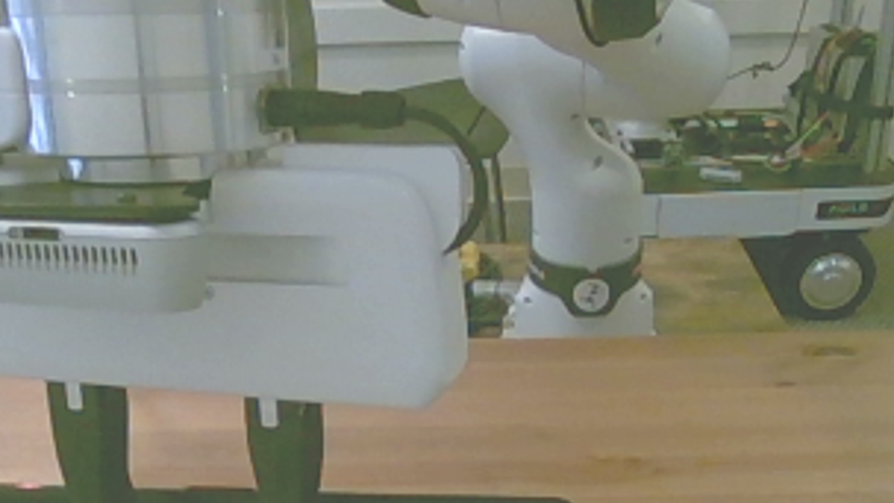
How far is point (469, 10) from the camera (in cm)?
76.3
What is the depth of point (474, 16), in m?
0.769
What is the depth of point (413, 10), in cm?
78.2
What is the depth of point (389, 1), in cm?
78.1
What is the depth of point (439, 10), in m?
0.775
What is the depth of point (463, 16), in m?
0.773
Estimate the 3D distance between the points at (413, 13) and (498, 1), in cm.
6.8
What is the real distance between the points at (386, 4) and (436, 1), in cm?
4.1
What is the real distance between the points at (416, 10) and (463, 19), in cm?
3.3
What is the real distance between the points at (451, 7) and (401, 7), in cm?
3.8
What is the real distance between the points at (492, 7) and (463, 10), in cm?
2.2
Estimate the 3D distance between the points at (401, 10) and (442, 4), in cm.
3.5
